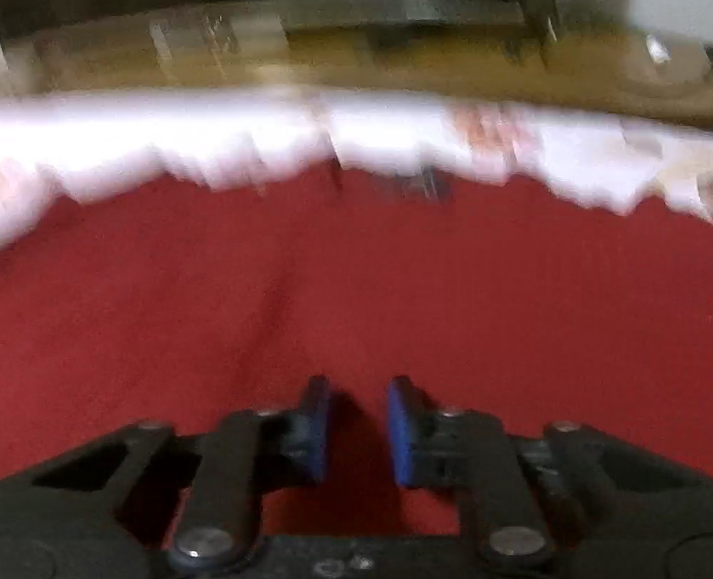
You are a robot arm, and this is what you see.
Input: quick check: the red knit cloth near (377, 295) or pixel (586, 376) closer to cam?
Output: pixel (586, 376)
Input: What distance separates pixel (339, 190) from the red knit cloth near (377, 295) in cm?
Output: 10.3 cm
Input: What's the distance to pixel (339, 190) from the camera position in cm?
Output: 27.3 cm
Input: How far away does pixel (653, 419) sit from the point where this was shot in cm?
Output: 13.3 cm
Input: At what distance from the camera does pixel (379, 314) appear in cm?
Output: 17.9 cm
